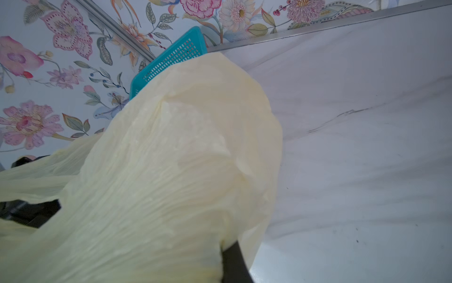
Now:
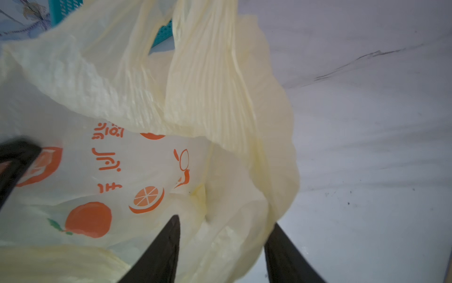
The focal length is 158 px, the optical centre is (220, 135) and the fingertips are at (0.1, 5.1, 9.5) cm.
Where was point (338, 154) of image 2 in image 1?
[338, 192]
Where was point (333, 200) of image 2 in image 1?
[342, 237]
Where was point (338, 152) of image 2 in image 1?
[337, 190]
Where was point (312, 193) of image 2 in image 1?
[322, 231]
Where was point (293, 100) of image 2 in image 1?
[292, 149]
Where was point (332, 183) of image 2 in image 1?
[338, 220]
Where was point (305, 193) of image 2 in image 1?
[315, 231]
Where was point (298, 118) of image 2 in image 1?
[299, 163]
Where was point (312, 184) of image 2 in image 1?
[321, 222]
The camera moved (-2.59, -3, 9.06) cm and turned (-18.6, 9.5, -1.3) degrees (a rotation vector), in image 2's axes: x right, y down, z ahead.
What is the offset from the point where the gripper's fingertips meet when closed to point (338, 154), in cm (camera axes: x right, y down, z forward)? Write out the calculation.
Match in image 1: (338, 192)
Lens distortion: small
Without the rotation = (338, 192) rotated by (18.6, -9.5, 1.3) degrees = (296, 138)
Shift in x = 296 − 338 = -42 px
Pixels from centre = 296 − 220 = 76 px
Depth = (focal length × move right − pixels from centre × move ahead) / shift = (158 × (-2.59) − 76 × 9.06) / (-42) = (-409.22 − 688.56) / (-42) = -1097.78 / (-42) = 26.1 cm
Right of the camera ≈ 19.5 cm
Down from the camera ≈ 2.9 cm
From the fingertips = (right, down, depth) − fingertips = (19.5, 2.9, 26.1) − (0.1, 5.1, 9.5) = (19.4, -2.2, 16.6) cm
Between the fingers? no
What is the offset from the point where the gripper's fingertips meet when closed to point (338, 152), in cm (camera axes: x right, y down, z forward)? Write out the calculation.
Match in image 1: (337, 190)
Lens distortion: small
Without the rotation = (337, 190) rotated by (18.6, -9.5, 1.3) degrees = (295, 136)
Shift in x = 295 − 338 = -43 px
Pixels from centre = 295 − 220 = 75 px
Depth = (focal length × move right − pixels from centre × move ahead) / shift = (158 × (-2.59) − 75 × 9.06) / (-43) = (-409.22 − 679.5) / (-43) = -1088.72 / (-43) = 25.3 cm
Right of the camera ≈ 18.9 cm
Down from the camera ≈ 2.5 cm
From the fingertips = (right, down, depth) − fingertips = (18.9, 2.5, 25.3) − (0.1, 5.1, 9.5) = (18.8, -2.6, 15.8) cm
Between the fingers? no
